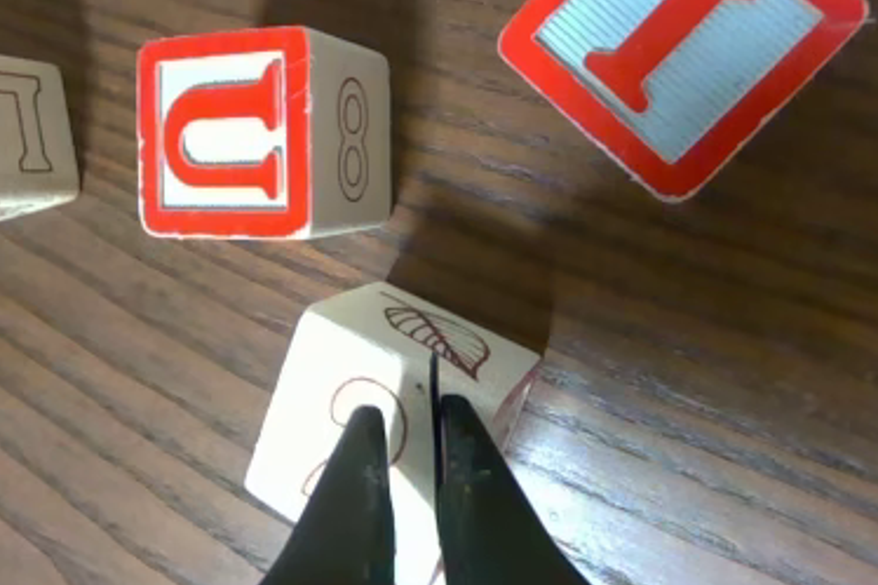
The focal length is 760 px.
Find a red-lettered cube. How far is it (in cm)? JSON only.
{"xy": [261, 99], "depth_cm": 10.8}
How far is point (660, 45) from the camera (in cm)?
8.8
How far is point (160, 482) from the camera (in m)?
0.154
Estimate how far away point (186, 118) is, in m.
0.114
